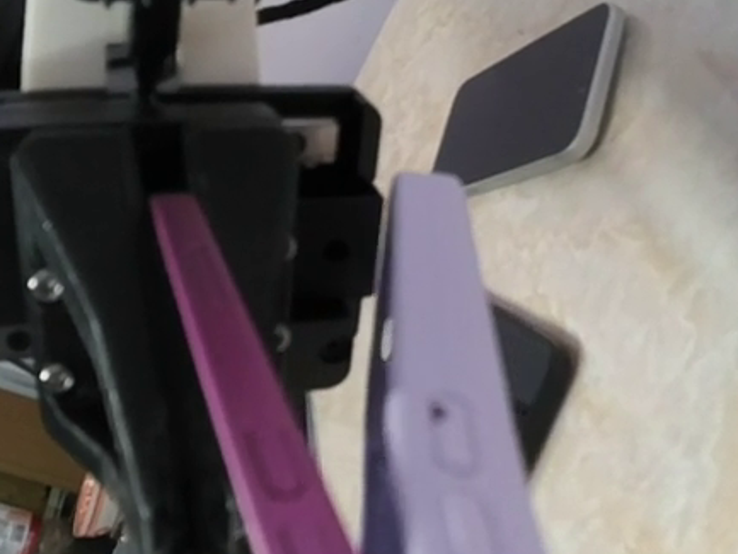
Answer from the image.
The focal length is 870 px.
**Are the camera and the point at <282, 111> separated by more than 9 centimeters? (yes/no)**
yes

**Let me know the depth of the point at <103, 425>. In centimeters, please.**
About 15.3 centimeters from the camera.

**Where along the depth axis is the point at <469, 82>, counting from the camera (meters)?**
Maybe 0.455 meters.

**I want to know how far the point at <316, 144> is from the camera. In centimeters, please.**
The point at <316, 144> sits about 18.6 centimeters away.

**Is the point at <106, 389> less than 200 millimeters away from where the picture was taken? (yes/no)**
yes

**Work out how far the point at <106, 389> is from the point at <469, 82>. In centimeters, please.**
Roughly 36.6 centimeters in a straight line.

